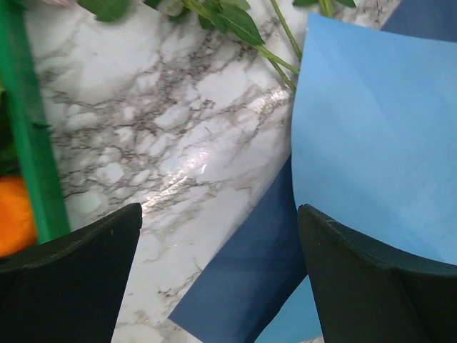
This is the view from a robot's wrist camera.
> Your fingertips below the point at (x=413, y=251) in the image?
no
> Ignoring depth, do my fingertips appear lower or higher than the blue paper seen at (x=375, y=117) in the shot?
lower
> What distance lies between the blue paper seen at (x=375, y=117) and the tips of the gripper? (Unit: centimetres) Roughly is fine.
26cm
